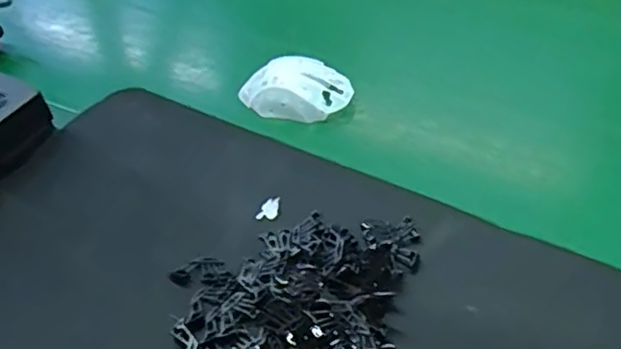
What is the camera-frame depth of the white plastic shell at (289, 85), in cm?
60.8
